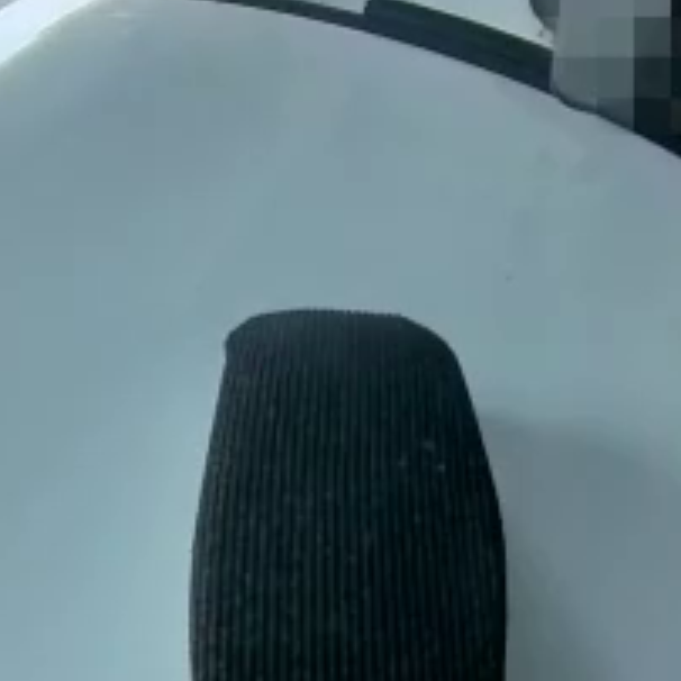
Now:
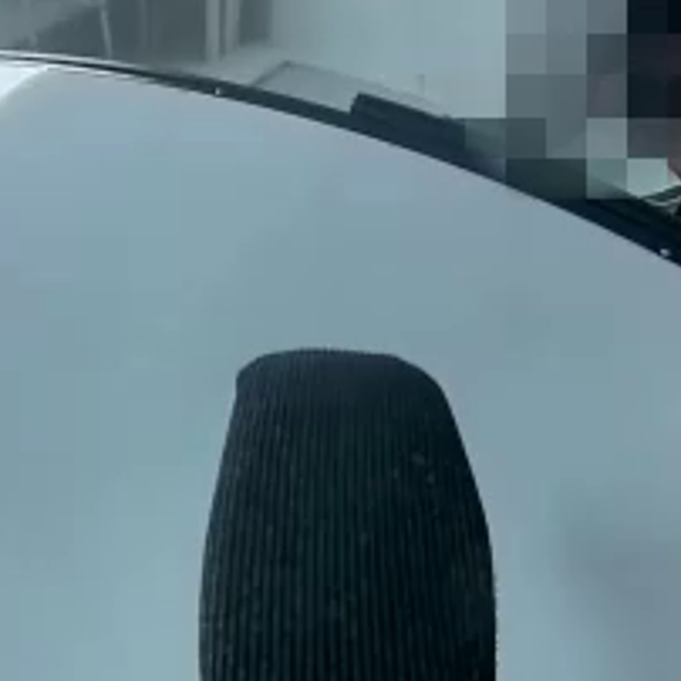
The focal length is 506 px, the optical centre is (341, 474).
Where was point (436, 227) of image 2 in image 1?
[479, 149]
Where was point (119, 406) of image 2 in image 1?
[124, 335]
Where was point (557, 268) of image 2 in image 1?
[613, 196]
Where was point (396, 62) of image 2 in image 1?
hidden
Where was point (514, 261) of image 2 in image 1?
[566, 186]
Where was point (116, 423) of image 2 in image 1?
[120, 354]
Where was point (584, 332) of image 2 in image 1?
[647, 263]
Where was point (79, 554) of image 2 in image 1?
[76, 505]
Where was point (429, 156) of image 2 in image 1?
[466, 81]
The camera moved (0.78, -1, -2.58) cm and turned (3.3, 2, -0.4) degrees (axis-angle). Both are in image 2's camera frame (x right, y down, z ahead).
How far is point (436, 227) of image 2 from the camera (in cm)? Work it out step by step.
In image 1: (479, 149)
Lens distortion: too large to triangulate
Estimated depth ≈ 23.5 cm
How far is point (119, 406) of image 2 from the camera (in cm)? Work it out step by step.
In image 1: (124, 335)
Lens distortion: too large to triangulate
Estimated depth ≈ 16.7 cm
